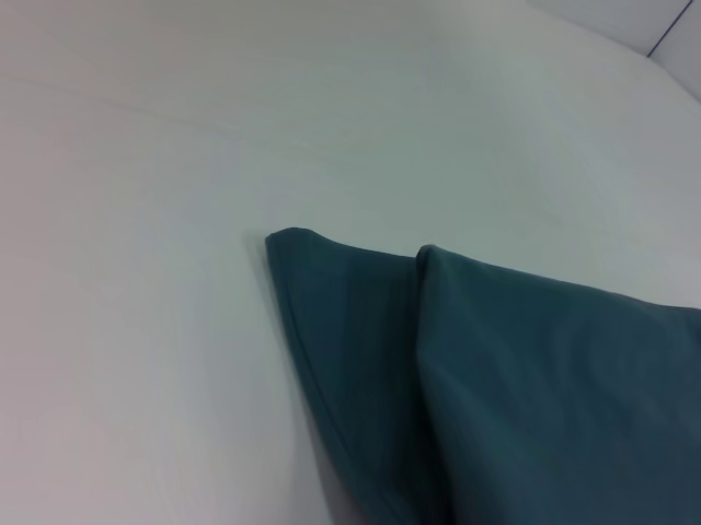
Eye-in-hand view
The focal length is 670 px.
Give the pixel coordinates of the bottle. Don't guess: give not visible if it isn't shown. not visible
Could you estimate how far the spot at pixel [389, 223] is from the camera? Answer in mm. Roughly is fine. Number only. 391
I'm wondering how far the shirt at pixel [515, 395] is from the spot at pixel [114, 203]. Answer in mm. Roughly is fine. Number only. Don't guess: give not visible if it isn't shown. 205
